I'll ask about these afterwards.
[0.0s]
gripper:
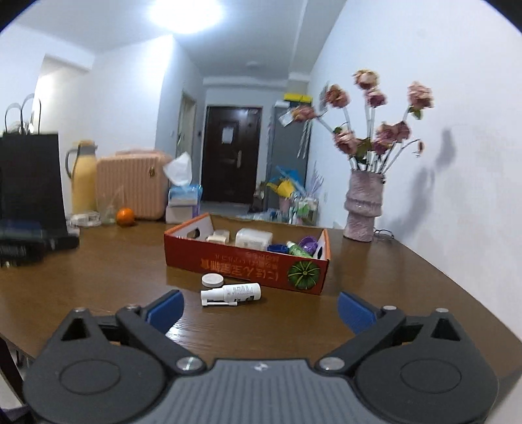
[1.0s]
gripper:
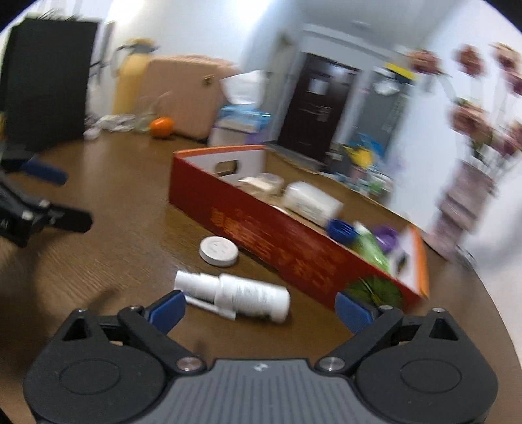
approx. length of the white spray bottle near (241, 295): 9.9 centimeters
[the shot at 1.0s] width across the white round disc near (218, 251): 4.3 centimeters
